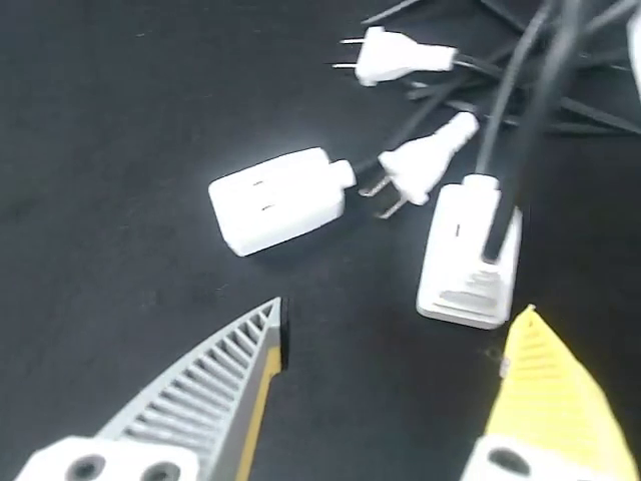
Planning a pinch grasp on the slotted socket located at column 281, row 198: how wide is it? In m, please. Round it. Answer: 0.03
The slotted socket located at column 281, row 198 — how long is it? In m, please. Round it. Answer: 0.06
